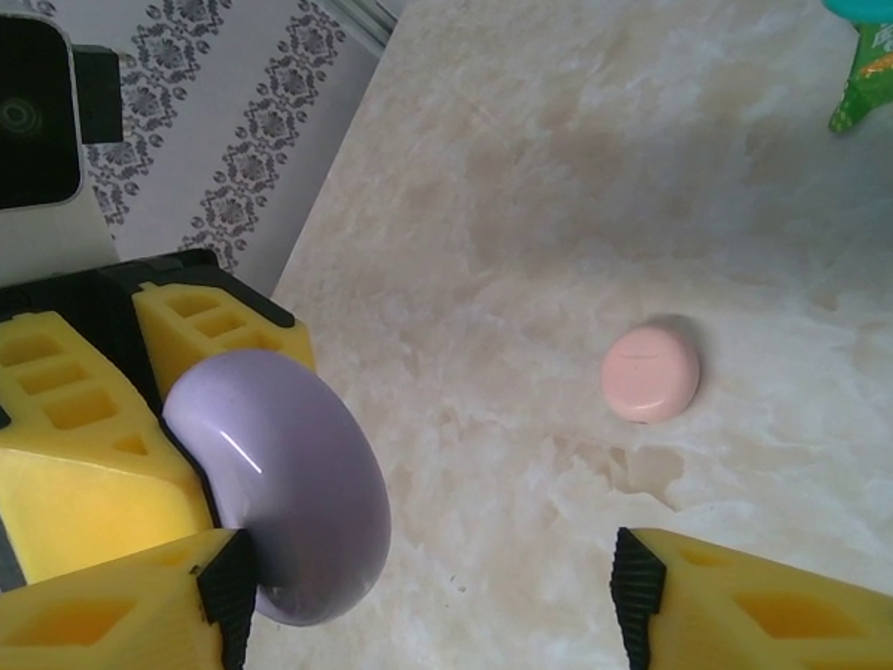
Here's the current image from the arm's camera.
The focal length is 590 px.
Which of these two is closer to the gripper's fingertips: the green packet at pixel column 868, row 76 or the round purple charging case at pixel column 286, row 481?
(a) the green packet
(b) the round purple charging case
(b)
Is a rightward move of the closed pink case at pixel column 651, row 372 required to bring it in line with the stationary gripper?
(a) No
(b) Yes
(a)
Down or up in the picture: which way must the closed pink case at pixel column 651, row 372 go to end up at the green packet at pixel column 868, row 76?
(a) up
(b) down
(a)
